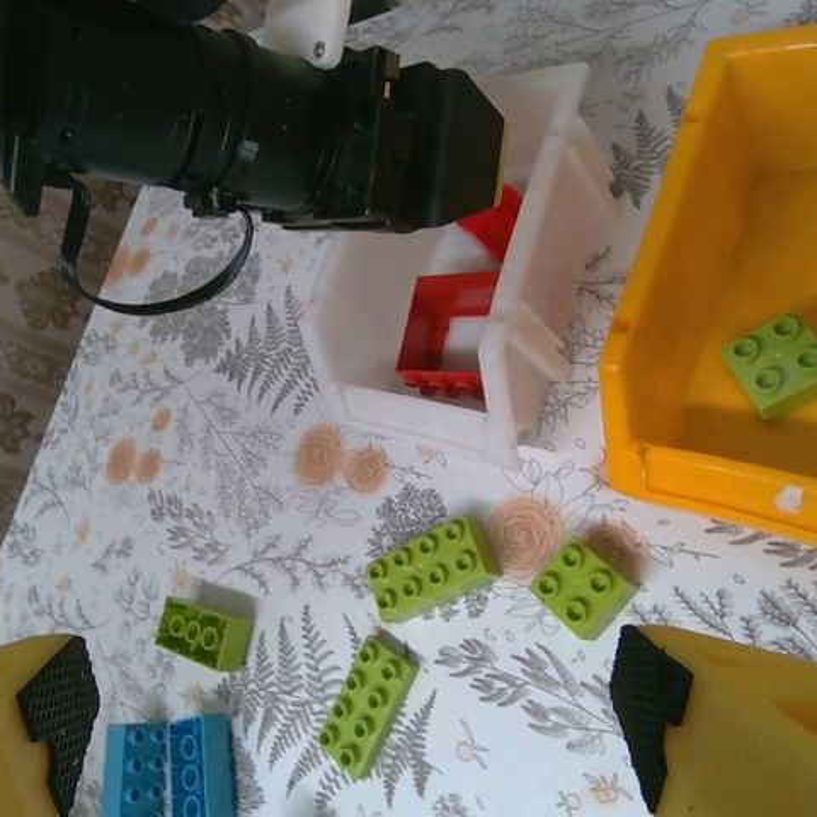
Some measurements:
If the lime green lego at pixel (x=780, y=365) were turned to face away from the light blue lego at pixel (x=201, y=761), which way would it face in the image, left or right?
right

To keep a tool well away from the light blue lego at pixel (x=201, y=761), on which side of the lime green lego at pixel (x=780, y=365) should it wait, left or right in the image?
right

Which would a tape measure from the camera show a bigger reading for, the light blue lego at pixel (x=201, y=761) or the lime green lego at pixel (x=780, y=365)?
the light blue lego

